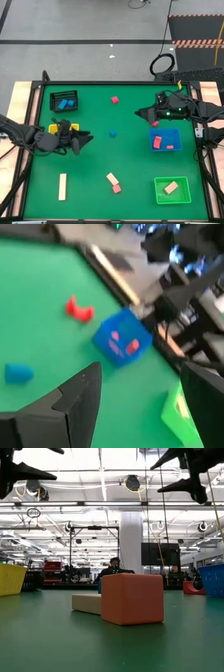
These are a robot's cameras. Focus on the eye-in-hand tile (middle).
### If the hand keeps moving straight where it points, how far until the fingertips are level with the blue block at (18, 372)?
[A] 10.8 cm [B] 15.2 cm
[B] 15.2 cm

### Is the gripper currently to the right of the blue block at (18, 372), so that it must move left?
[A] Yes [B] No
[A] Yes

